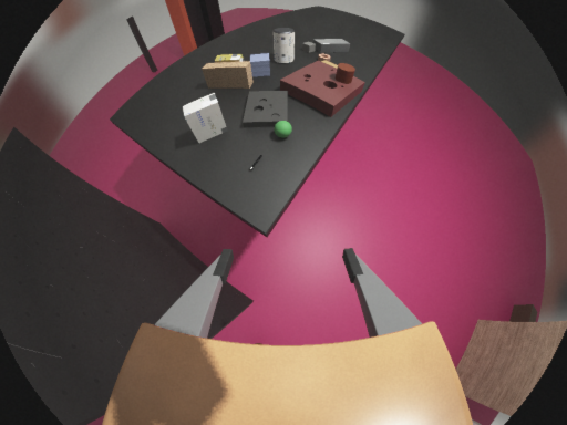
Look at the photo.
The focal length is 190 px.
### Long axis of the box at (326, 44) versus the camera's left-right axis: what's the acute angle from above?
~24°

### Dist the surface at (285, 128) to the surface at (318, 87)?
~169 mm

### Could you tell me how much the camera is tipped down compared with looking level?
~72°

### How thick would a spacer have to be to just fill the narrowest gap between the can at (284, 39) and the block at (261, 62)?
~38 mm

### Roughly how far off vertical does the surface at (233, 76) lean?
~0°

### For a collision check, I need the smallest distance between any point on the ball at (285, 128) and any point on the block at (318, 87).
~105 mm

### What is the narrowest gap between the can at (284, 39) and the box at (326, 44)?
~130 mm

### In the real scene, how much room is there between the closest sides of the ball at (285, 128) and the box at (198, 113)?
~109 mm

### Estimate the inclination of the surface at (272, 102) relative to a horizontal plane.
~1°

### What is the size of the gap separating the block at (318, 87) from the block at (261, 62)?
~81 mm

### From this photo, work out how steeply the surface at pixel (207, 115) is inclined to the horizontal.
~90°

